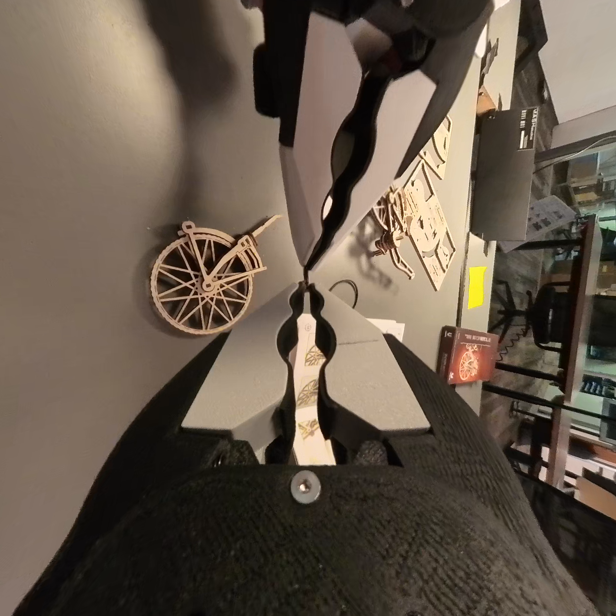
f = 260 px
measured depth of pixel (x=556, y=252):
4.771 m
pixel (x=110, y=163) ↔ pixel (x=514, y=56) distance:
0.808 m
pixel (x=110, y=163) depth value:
0.141 m
